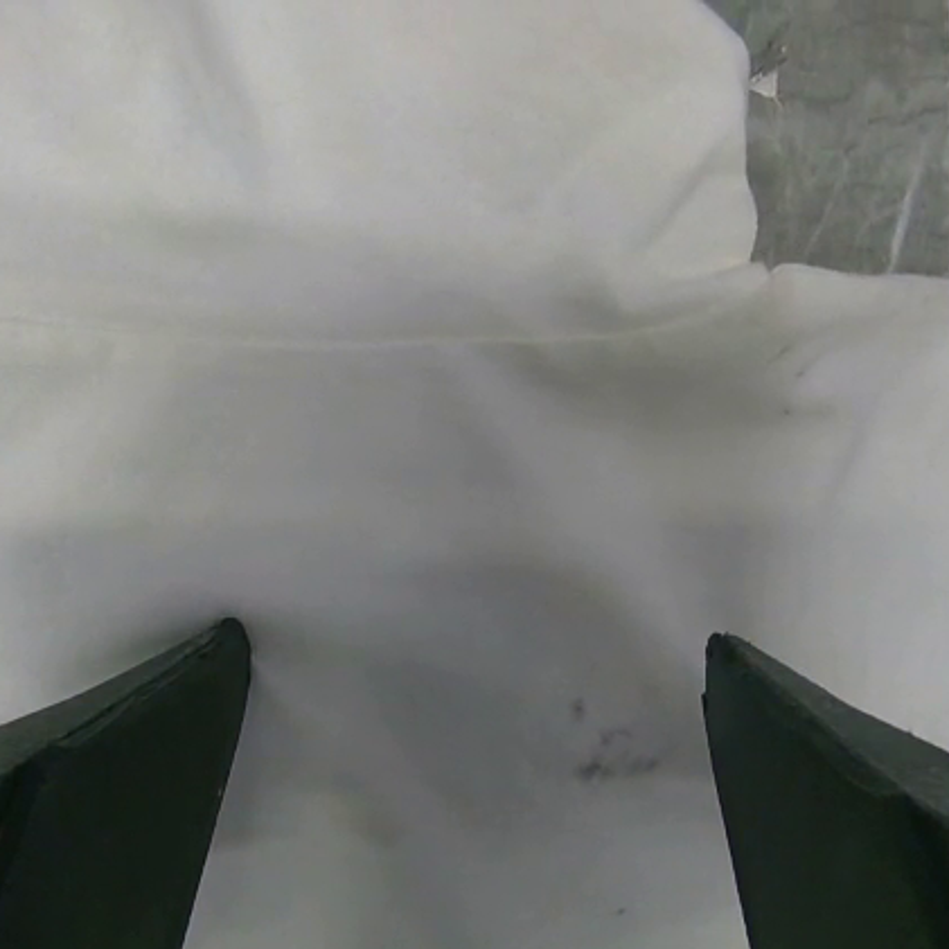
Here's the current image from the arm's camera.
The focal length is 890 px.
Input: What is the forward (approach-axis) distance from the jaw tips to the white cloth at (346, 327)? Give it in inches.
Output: To be level with the white cloth at (346, 327), the gripper must still advance 1.8 inches.
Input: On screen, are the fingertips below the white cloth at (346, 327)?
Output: Yes.
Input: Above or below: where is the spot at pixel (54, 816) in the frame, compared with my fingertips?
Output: The spot at pixel (54, 816) appears below the fingertips in the frame.
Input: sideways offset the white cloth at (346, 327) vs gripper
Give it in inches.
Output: The horizontal offset in the image from the tool tip to the white cloth at (346, 327) is 0.9 inches left.
